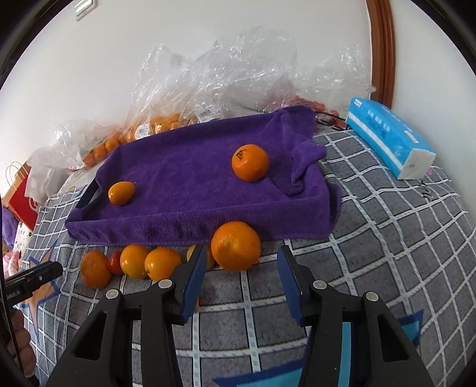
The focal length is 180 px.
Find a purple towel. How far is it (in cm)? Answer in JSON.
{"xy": [190, 166], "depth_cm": 25.6}
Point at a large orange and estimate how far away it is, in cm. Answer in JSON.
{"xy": [236, 245], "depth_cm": 13.2}
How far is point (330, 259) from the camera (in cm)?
13.7
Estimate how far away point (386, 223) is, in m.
0.140
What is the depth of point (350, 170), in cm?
20.6
